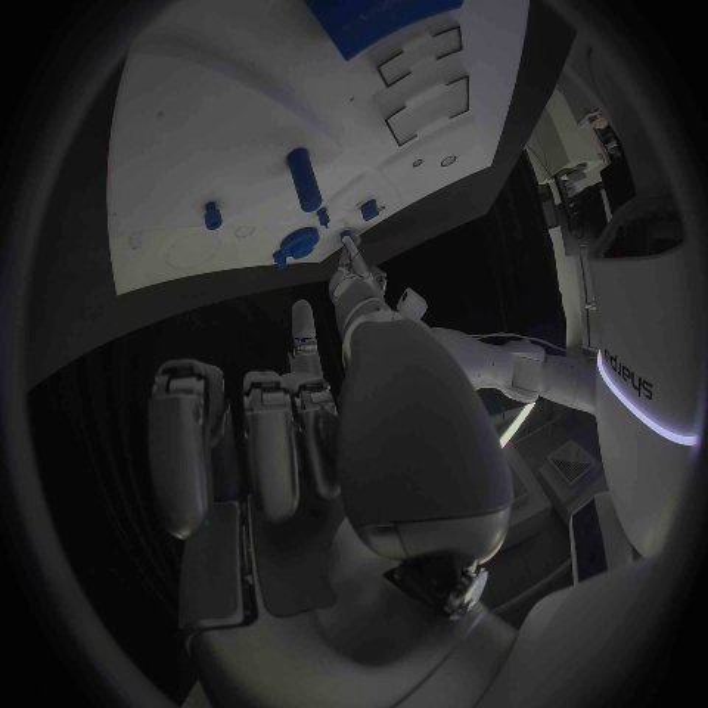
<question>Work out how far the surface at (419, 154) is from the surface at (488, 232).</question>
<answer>Around 1.328 meters.</answer>
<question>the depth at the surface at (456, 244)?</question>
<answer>I'd say 1.185 meters.</answer>
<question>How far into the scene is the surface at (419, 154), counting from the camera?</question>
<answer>Around 0.167 meters.</answer>
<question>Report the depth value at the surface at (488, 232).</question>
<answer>I'd say 1.050 meters.</answer>
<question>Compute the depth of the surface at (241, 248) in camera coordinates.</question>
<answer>Looks like 0.223 meters.</answer>
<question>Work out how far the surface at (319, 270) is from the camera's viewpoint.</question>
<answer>The camera is 0.525 meters from the surface at (319, 270).</answer>
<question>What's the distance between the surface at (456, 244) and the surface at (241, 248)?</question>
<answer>Around 1.401 meters, point to point.</answer>
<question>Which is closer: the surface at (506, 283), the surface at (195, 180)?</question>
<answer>The surface at (195, 180) is the nearer one.</answer>
